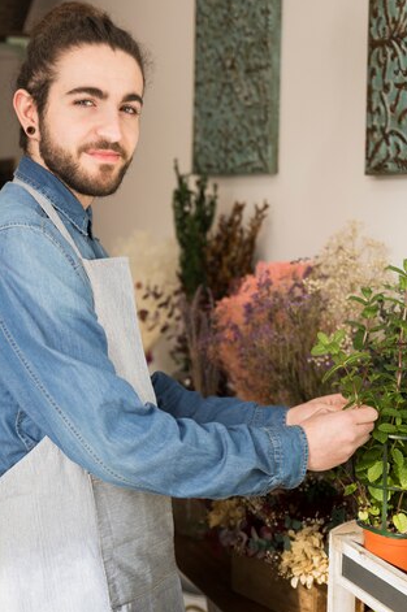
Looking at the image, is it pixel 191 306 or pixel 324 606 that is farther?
pixel 191 306

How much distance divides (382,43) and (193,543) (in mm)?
1196

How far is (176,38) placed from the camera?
3170 millimetres

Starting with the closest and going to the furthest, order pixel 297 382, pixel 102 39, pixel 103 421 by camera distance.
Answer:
pixel 103 421
pixel 102 39
pixel 297 382

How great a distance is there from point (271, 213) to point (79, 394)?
1322 mm

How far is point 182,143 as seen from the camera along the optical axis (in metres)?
3.16

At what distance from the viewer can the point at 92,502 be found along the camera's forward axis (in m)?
1.52

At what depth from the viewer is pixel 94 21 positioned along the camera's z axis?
162 cm

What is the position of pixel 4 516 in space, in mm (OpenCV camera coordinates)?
(-316, 334, 1527)

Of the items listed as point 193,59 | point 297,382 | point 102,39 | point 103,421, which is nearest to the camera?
point 103,421

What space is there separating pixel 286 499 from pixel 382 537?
0.43 meters

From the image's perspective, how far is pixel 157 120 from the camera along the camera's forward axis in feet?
11.0

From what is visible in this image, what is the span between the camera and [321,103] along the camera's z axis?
2.29 m

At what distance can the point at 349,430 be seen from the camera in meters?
1.42

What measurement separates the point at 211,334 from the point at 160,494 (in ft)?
2.84

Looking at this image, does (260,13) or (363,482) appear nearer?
(363,482)

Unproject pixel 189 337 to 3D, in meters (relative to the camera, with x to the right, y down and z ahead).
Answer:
(-0.04, 0.08, 2.45)

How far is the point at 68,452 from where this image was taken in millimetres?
1415

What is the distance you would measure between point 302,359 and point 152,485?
60 centimetres

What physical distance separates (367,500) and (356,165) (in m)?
0.88

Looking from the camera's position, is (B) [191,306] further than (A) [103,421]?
Yes

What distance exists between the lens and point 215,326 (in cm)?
233

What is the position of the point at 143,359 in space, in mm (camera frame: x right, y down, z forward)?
(-103, 91, 1654)
